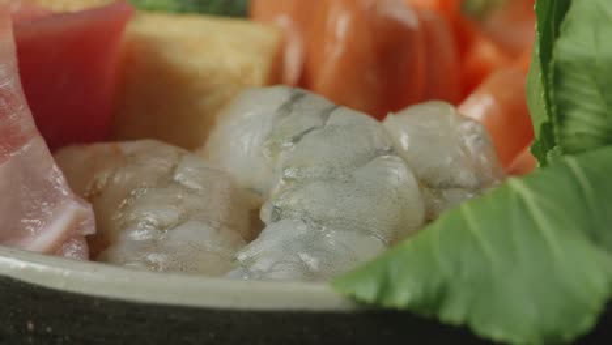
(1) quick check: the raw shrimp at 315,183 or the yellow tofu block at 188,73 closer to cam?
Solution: the raw shrimp
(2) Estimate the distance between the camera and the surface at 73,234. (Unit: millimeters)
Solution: approximately 251 mm
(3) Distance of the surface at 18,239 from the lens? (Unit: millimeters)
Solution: approximately 248 mm
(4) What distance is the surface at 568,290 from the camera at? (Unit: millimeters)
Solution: approximately 207 mm
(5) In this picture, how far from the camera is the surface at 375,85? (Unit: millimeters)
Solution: approximately 331 mm
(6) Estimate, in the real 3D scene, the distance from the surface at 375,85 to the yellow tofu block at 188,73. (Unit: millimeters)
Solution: approximately 43 mm
